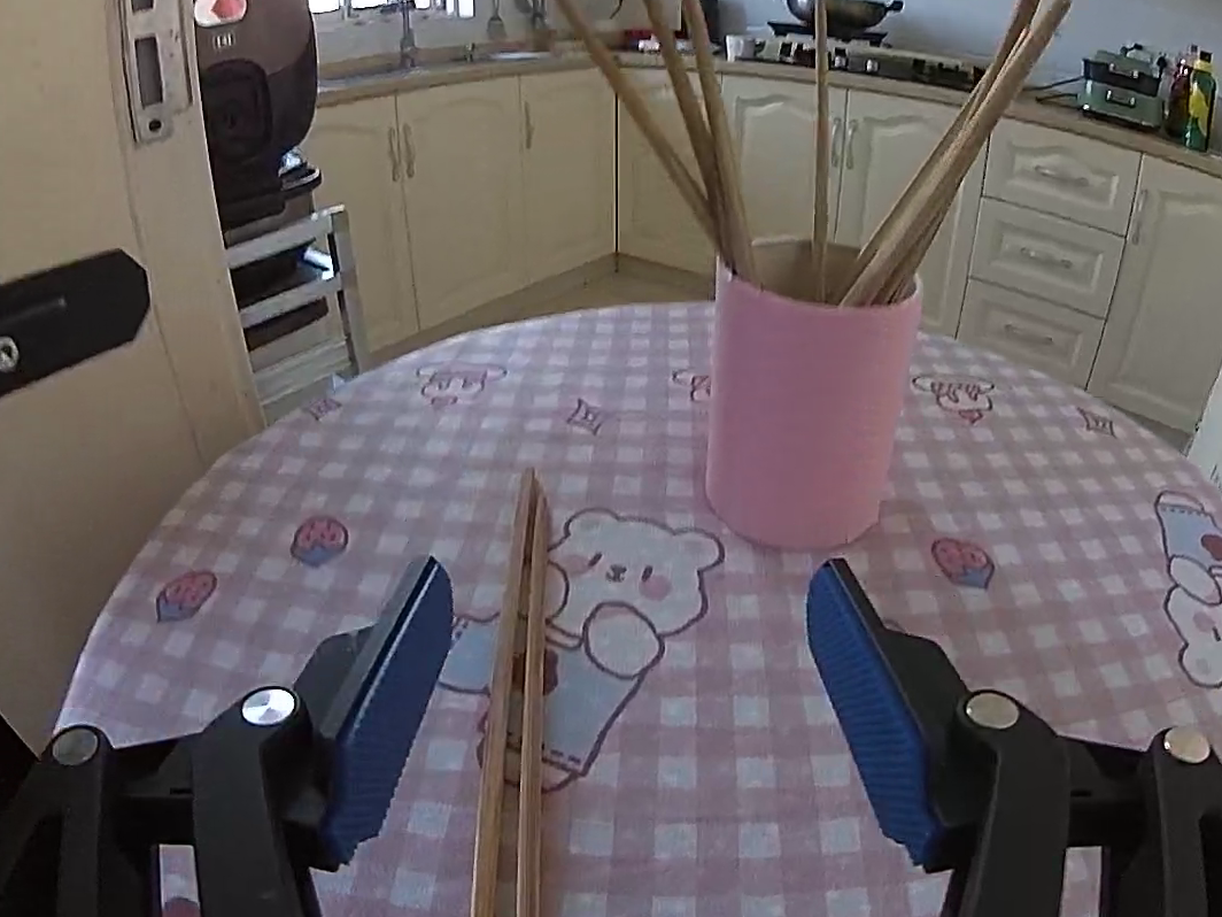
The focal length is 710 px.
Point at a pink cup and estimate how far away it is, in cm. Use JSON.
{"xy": [811, 382], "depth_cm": 24.4}
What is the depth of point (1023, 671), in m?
0.215
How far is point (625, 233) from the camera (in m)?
2.417
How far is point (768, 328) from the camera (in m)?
0.241
